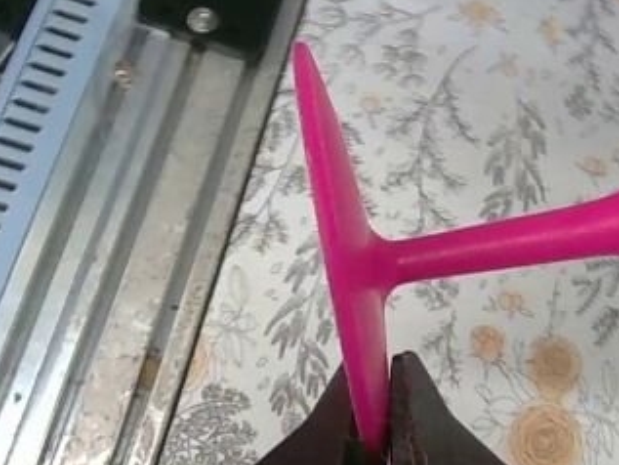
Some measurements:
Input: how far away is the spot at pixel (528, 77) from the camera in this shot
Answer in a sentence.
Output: The z-distance from the camera to the spot at pixel (528, 77) is 17.4 inches.
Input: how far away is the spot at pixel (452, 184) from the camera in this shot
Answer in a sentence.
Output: The z-distance from the camera to the spot at pixel (452, 184) is 16.3 inches.
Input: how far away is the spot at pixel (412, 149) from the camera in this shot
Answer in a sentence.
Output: The z-distance from the camera to the spot at pixel (412, 149) is 16.5 inches.
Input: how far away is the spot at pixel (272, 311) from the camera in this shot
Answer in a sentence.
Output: The z-distance from the camera to the spot at pixel (272, 311) is 15.0 inches.
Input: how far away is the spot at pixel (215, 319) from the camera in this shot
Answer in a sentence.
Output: The z-distance from the camera to the spot at pixel (215, 319) is 14.8 inches.
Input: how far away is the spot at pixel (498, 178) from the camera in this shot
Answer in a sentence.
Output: The z-distance from the camera to the spot at pixel (498, 178) is 16.5 inches.
